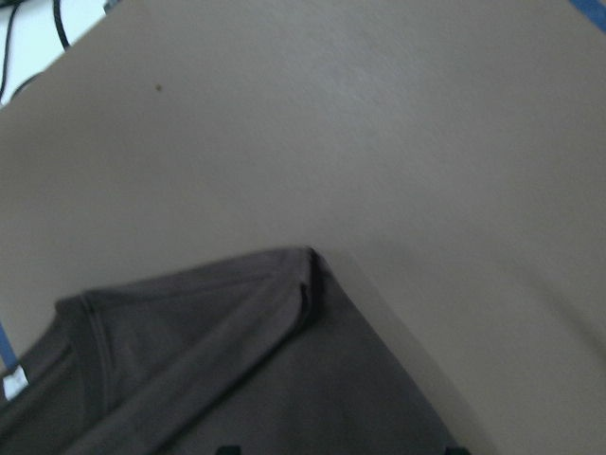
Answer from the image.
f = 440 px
[request] Tell me how far into the scene pixel (x=490, y=205) sits, measured from the camera. I need it in m.
[reply] 0.23 m
[request] What's the z-distance of pixel (x=323, y=69) from the camera (m)?
[reply] 0.27 m
[request] Distance of pixel (x=451, y=406) from the lens (m)?
[reply] 0.23 m
[request] In this picture, how far from the camera is pixel (x=263, y=170) (m)?
[reply] 0.27 m
[request] Is pixel (x=53, y=92) in excess of 0.2 m from the lens? (Y/N)
[reply] Y
